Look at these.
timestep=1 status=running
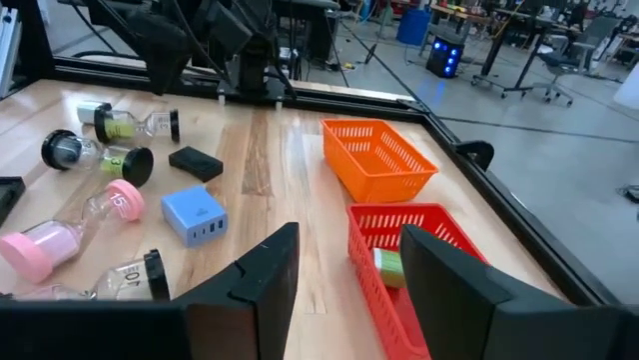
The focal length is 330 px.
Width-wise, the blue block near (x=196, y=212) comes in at 5.1 cm.
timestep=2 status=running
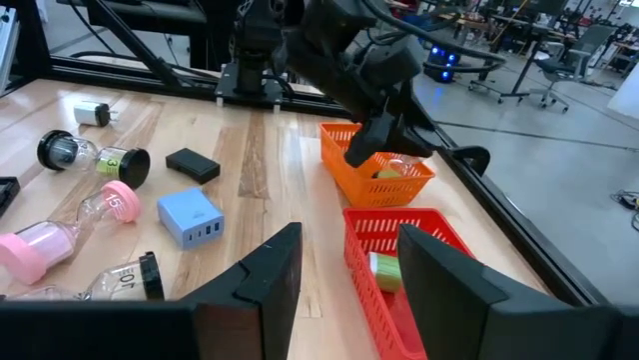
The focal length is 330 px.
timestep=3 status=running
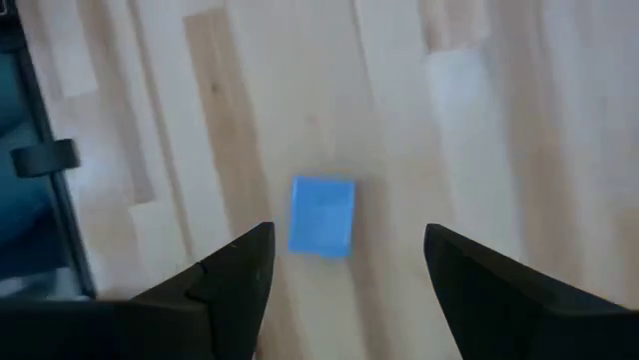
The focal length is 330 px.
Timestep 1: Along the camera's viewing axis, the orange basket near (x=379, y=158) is 52.4 cm out.
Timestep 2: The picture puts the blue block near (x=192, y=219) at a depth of 31.5 cm.
